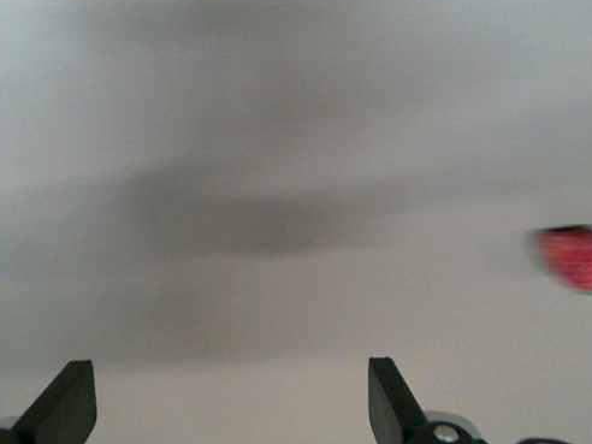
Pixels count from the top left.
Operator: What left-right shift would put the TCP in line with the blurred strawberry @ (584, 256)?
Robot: Right 6.6in.
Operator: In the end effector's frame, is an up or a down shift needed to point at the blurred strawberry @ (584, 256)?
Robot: Up.
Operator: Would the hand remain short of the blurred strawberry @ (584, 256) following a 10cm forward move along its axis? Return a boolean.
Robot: False
